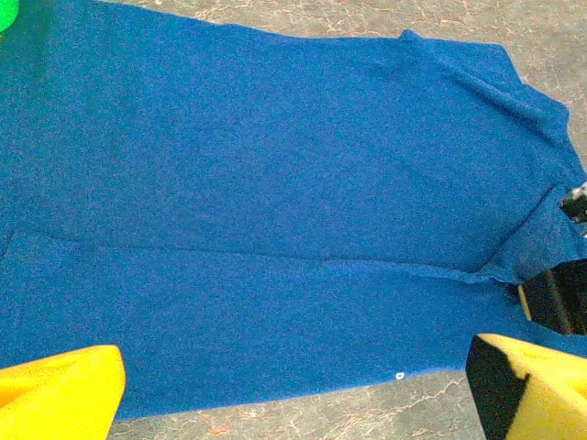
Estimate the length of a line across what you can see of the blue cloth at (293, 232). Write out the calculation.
Physical span ~ 34.8 cm
Opposite edges: (293, 38), (293, 395)
Span in pixels = 395 - 38 = 357 px
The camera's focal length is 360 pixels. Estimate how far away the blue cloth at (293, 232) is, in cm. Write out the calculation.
Distance = focal length * physical span / span in pixels = 360 * 34.8 / 357 = 35.1 cm
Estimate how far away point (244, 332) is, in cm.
29.0
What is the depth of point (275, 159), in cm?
33.9
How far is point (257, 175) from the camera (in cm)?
32.9
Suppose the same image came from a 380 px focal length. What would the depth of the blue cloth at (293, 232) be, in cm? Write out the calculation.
Distance = focal length * physical span / span in pixels = 380 * 34.8 / 357 = 37.0 cm
